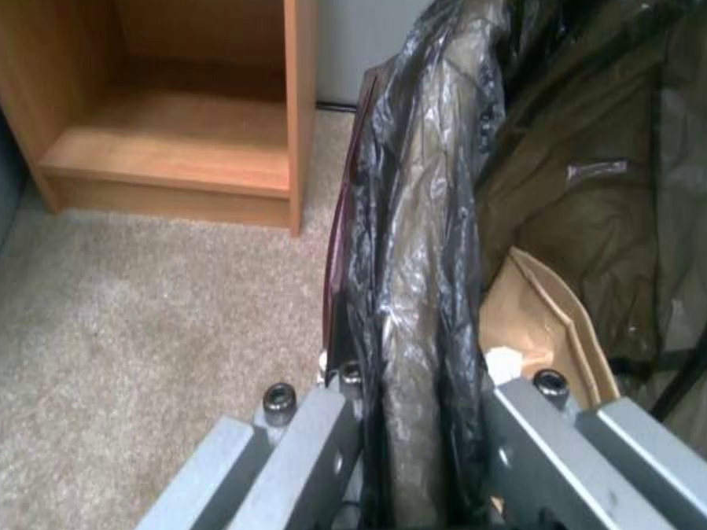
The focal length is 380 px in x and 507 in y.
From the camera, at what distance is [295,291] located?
1.834 ft

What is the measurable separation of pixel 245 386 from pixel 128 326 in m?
0.170

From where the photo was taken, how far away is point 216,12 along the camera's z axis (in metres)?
0.734

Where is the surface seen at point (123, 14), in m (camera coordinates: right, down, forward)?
(-0.437, -0.357, 0.737)

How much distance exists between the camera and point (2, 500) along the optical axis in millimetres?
376

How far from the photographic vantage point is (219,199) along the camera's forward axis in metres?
0.601

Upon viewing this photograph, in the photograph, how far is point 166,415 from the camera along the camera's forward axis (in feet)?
1.440

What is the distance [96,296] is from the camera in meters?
0.521

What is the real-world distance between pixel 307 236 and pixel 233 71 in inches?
12.91

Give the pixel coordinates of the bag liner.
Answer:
(420, 240)

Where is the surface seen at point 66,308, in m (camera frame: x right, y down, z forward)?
(-0.373, 0.043, 0.504)

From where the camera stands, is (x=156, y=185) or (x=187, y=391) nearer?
(x=187, y=391)

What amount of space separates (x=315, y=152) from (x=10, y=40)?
0.454 m

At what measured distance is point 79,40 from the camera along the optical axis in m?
0.637

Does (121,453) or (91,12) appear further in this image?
(91,12)

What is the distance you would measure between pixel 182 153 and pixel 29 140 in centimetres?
19.9

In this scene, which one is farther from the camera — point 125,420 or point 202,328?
point 202,328

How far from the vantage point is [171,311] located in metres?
0.520
